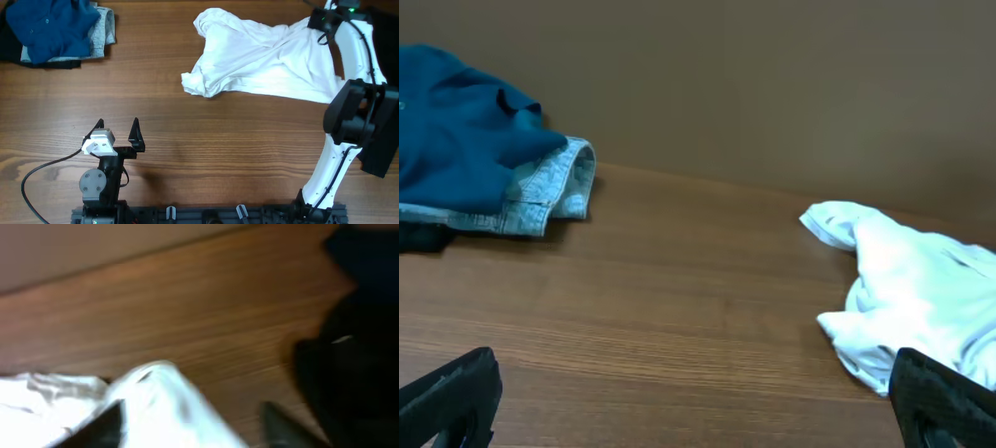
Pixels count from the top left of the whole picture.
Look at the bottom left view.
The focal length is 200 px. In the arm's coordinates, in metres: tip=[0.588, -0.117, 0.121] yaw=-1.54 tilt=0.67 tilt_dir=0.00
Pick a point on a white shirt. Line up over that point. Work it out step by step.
White shirt: pixel (163, 392)
Where the gripper would land: (194, 396)
Gap right in the image ~ -0.032 m
Gap up in the image ~ 0.004 m
Image right, in the arm's axes = (cos(yaw), sin(yaw)) = (cos(-1.54), sin(-1.54)) = (0.031, -1.000)
Image up, in the arm's axes = (-sin(yaw), cos(yaw)) = (1.000, 0.031)
Move = gap right * image right + gap up * image up = -0.032 * (0.031, -1.000) + 0.004 * (1.000, 0.031) = (0.003, 0.032) m
New position = tip + move = (0.588, -0.117) + (0.003, 0.032) = (0.591, -0.085) m
Distance to move = sqrt(0.003**2 + 0.032**2) = 0.032 m
Lined up before moving (within 0.02 m)? 0.032 >= 0.02, so no
